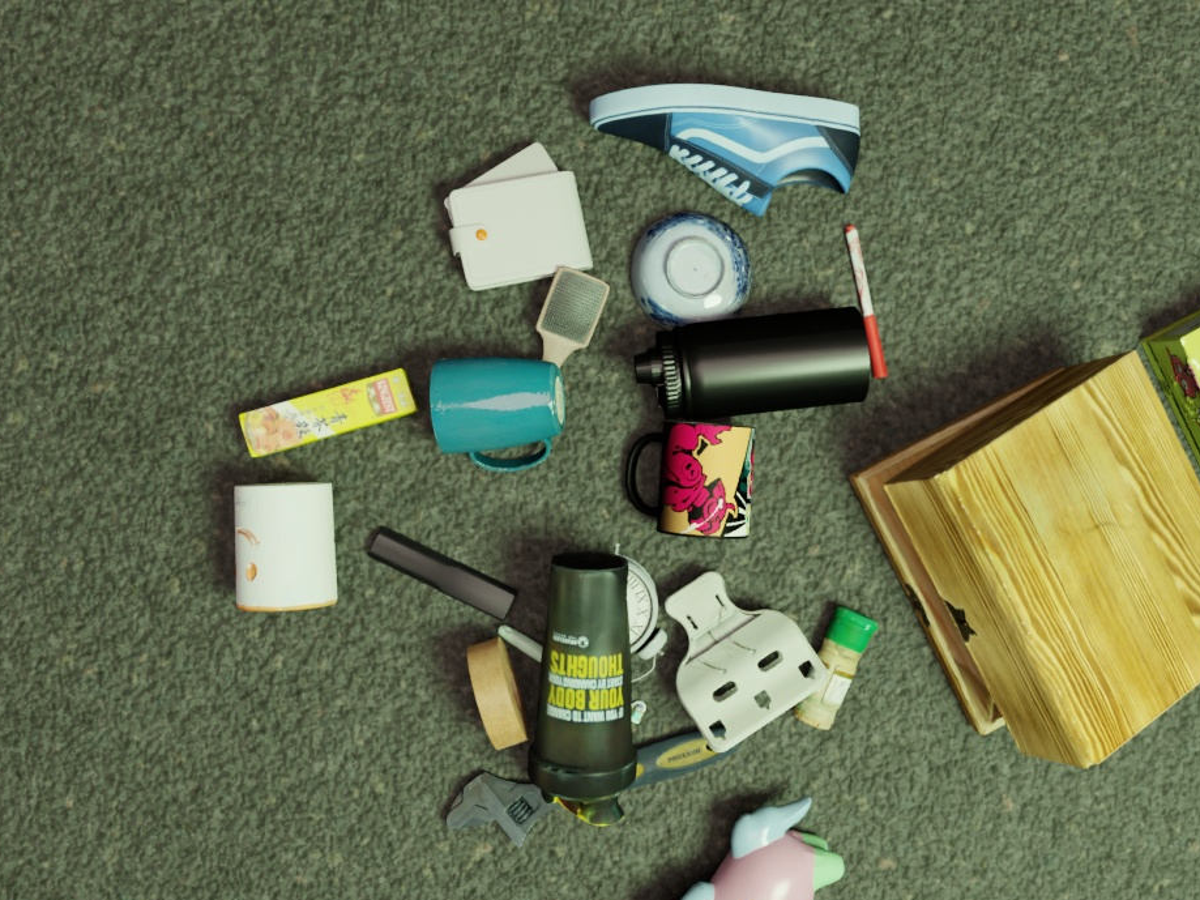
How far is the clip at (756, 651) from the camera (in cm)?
109.2
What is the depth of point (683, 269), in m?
1.048
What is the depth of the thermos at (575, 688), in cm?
102.5
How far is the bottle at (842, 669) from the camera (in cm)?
110.0
